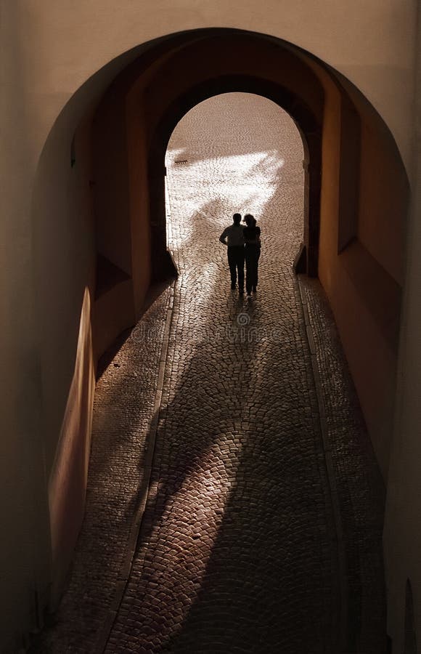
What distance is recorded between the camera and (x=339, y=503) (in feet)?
31.0

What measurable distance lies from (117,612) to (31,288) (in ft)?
9.37

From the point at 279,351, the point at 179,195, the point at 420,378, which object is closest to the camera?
the point at 420,378

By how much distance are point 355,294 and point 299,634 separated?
466 centimetres

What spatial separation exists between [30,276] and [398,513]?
3.31 meters

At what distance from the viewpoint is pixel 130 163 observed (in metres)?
13.3

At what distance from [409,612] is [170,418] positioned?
437 cm

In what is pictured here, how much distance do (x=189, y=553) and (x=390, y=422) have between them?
2159 mm

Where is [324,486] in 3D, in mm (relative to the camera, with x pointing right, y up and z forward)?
(1101, -1534, 9742)

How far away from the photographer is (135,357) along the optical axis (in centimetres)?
1259

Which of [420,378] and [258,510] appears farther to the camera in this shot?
[258,510]

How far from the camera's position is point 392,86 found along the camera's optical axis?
7.12 metres

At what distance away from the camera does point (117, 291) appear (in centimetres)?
1306

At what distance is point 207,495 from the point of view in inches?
384

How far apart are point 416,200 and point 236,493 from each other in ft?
12.5

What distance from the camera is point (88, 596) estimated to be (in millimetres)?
8461

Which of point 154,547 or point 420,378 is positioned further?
point 154,547

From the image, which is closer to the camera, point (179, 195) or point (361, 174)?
point (361, 174)

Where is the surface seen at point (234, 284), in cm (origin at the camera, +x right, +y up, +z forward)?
(36, 62, 1478)

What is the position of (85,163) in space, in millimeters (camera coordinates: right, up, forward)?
(-1466, 1907, 11844)

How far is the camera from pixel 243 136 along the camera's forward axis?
24.5 metres

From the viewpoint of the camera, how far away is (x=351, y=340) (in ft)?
39.0

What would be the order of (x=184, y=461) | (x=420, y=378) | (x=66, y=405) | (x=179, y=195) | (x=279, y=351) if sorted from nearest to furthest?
(x=420, y=378) < (x=66, y=405) < (x=184, y=461) < (x=279, y=351) < (x=179, y=195)
